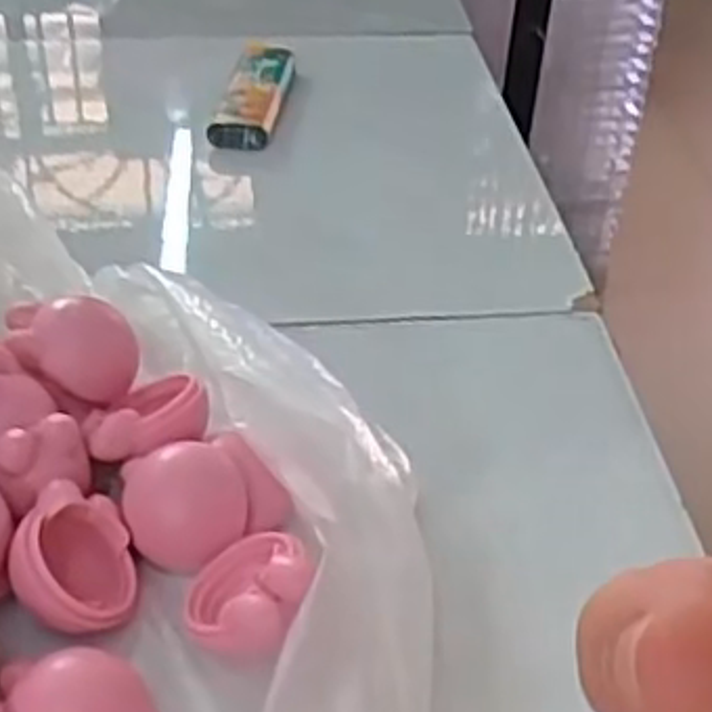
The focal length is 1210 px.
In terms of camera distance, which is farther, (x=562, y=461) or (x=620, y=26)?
(x=620, y=26)

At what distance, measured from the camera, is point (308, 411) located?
26.8cm

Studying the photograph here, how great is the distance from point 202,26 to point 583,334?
140.7cm

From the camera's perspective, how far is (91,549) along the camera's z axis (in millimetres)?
262

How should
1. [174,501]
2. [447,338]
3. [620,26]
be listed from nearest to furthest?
[174,501] < [447,338] < [620,26]

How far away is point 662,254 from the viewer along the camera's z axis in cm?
181.7

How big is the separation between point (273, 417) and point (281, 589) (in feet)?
0.15

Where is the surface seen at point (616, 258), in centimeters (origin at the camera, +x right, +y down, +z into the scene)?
(38.5, -14.2, 179.9)

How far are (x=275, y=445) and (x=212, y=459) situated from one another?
1.6cm

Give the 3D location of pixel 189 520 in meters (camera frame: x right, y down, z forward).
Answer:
(-0.037, 0.036, 0.264)

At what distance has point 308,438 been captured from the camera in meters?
0.26

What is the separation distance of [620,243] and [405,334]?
1.51 meters

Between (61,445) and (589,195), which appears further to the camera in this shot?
(589,195)

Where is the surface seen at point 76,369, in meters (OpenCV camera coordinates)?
(-0.068, 0.003, 0.295)

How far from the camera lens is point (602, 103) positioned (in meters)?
1.69

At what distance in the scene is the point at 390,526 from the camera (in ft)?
0.86

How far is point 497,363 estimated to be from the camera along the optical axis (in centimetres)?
34.4

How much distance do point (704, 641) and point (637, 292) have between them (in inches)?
68.79

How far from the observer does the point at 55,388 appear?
0.29 metres

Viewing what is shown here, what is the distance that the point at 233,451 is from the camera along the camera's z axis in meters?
0.28

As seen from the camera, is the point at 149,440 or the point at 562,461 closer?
the point at 149,440

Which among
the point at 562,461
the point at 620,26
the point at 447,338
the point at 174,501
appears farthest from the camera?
the point at 620,26
